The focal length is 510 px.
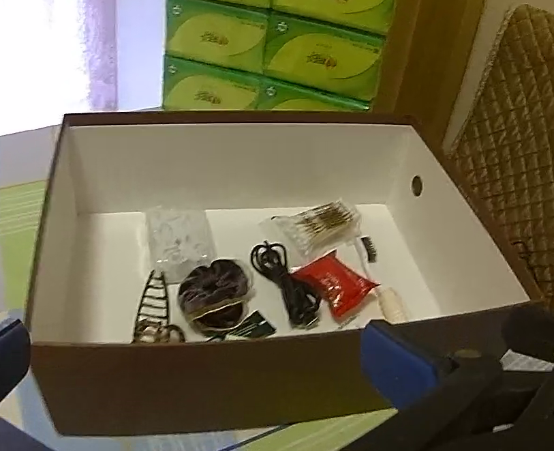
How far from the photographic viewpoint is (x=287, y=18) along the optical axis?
537 millimetres

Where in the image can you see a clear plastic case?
(178, 236)

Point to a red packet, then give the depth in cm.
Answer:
(334, 284), 44.1 cm

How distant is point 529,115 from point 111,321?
0.785m

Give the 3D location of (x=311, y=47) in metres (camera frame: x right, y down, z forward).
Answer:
(0.042, -0.199, 0.550)

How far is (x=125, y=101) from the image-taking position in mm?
1544

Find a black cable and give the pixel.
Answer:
[286, 287]

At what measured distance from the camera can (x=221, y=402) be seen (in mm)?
313

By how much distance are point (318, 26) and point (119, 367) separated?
0.423 m

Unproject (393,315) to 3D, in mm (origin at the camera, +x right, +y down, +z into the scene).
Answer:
(106, 81, 447)

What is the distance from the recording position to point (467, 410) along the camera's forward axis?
3.17 inches

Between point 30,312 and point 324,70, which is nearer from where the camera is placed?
point 30,312

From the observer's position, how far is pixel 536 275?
860 mm

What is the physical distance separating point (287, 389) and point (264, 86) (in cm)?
38.8

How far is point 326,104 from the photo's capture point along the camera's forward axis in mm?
584

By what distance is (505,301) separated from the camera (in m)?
0.368

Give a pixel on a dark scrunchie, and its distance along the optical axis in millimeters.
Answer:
[212,291], 412 millimeters

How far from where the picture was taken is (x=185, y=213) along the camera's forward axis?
48.1 centimetres

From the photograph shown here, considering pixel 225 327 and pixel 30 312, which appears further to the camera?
pixel 225 327

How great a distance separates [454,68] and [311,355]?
86.6 centimetres

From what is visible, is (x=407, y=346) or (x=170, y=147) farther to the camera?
(x=170, y=147)
